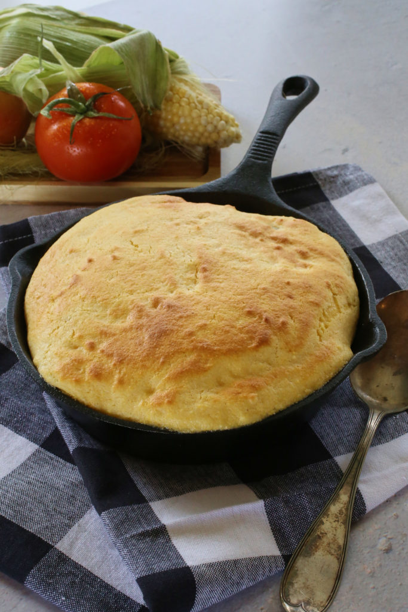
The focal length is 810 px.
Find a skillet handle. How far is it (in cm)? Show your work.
Location: (272, 137)
Edge pixels: (245, 191), (301, 76)
Span in the image = √((301 − 245)² + (191 − 76)²) = 128 px
Real span ≈ 9.1 cm
Depth = focal length × real span / span in the image = 810 × 9.1 / 128 = 57.6 cm
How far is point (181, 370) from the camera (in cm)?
42.5
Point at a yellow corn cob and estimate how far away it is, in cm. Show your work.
Location: (192, 118)
Edge pixels: (161, 105), (239, 134)
Span in the image = √((239 − 161)² + (134 − 105)²) = 83 px
Real span ≈ 6.7 cm
Depth = focal length × real span / span in the image = 810 × 6.7 / 83 = 65.4 cm
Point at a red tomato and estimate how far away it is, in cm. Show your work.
Location: (89, 137)
Edge pixels: (39, 153), (139, 123)
Span in the image = √((139 − 39)² + (153 − 123)²) = 104 px
Real span ≈ 8.0 cm
Depth = focal length × real span / span in the image = 810 × 8.0 / 104 = 62.3 cm
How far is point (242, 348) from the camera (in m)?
0.433
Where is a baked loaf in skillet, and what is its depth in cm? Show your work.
Location: (192, 312)
Edge pixels: (25, 310), (358, 312)
Span in the image = √((358 − 25)² + (312 − 310)²) = 333 px
Real span ≈ 18.6 cm
Depth = focal length × real span / span in the image = 810 × 18.6 / 333 = 45.2 cm
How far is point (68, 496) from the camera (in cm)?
45.4
